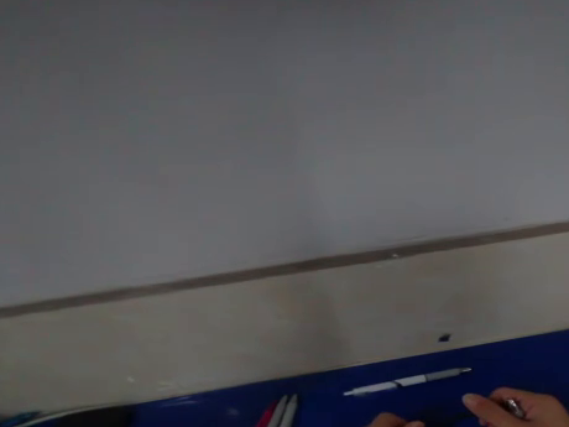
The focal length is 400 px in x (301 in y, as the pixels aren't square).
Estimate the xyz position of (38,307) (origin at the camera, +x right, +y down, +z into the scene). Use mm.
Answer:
(-219, 119, 435)

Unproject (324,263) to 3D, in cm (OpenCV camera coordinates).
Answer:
(3.5, 5.8, 38.0)

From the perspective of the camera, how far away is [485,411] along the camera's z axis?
26.6cm

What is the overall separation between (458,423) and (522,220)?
0.266m

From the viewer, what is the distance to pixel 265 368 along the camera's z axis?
0.438 metres

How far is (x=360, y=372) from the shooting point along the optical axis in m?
0.420

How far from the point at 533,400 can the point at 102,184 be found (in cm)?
43.8

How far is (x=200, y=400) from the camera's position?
456 mm

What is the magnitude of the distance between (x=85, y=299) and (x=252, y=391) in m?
0.204

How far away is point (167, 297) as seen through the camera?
1.347 feet

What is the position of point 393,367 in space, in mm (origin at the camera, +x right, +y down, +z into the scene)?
(114, 225, 413)

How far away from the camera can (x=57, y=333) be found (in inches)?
17.56

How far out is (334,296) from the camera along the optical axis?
1.288ft

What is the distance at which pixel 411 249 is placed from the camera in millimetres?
367

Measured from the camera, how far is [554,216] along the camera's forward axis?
342 millimetres
